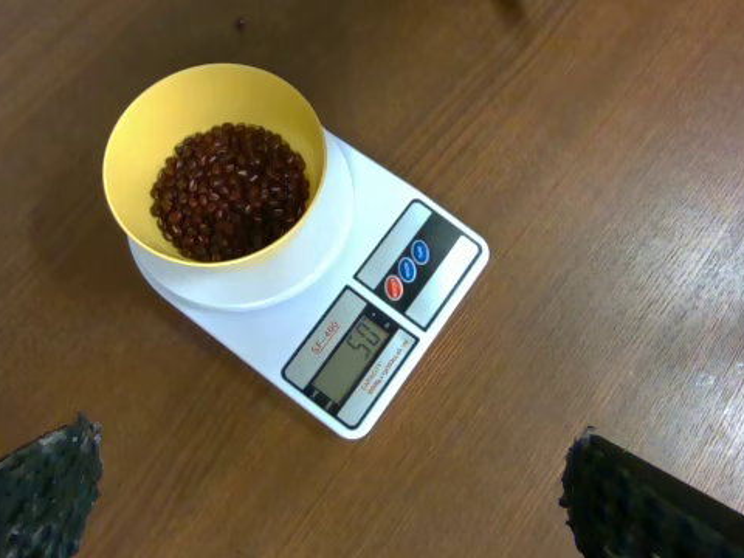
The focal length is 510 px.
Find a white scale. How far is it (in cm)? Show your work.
Position in the image: (330, 315)
Endpoints: (236, 354), (379, 164)
Apparent size = √((379 - 236)² + (354 - 164)²) = 238 px
Real size ≈ 15.2 cm
Distance = focal length × real size / apparent size = 510 × 15.2 / 238 = 32.6 cm
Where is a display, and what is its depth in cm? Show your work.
Position in the image: (358, 349)
Endpoints: (326, 394), (376, 325)
Apparent size = √((376 - 326)² + (394 - 325)²) = 85 px
Real size ≈ 5.1 cm
Distance = focal length × real size / apparent size = 510 × 5.1 / 85 = 30.6 cm
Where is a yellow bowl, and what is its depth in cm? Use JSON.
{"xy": [217, 93], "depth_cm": 29.9}
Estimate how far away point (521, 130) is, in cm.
36.7
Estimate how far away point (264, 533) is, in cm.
29.3
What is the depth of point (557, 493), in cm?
29.7
